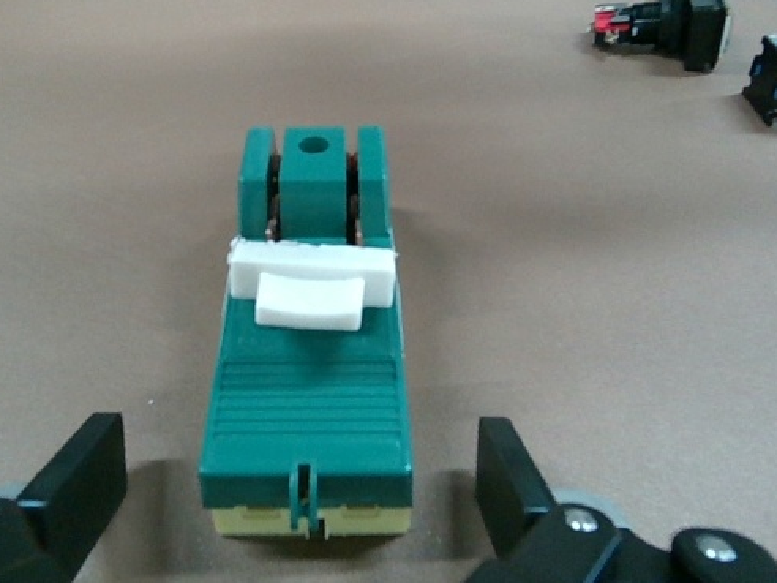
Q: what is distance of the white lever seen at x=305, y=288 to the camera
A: 14.9 centimetres.
